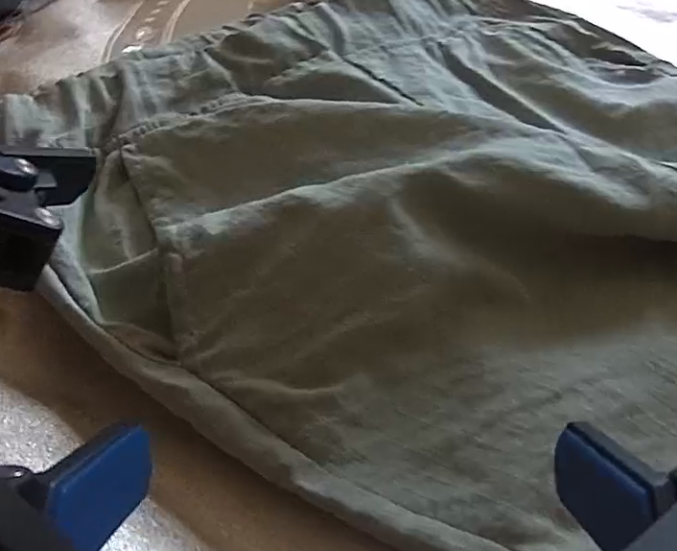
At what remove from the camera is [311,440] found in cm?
18.3

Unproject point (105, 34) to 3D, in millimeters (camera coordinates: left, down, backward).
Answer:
(129, -132, -365)

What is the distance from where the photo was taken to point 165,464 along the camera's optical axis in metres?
0.188

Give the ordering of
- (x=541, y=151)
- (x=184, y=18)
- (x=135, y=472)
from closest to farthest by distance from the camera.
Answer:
(x=135, y=472), (x=541, y=151), (x=184, y=18)

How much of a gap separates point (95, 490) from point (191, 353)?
0.094 meters

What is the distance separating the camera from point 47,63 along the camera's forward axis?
12.75 inches

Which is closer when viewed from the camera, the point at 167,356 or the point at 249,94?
the point at 167,356

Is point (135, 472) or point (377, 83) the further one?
point (377, 83)

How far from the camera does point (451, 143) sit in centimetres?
24.6

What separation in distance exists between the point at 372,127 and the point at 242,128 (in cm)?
4.9

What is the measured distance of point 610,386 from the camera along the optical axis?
200 millimetres

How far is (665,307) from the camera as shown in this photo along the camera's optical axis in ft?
0.756

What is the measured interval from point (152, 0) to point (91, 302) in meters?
0.256

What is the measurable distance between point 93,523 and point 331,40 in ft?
0.890

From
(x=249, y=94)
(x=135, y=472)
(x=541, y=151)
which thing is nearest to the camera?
(x=135, y=472)

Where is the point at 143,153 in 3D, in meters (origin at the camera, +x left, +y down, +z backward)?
(0.075, -0.047, -0.265)

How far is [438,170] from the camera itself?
8.41 inches

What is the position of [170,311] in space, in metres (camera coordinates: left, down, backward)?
(0.048, 0.010, -0.202)

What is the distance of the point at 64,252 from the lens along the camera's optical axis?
0.220 m

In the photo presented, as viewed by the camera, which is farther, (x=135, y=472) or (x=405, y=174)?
(x=405, y=174)

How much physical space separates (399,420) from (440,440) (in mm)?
12

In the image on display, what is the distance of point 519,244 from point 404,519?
97mm

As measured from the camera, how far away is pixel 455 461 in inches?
7.17
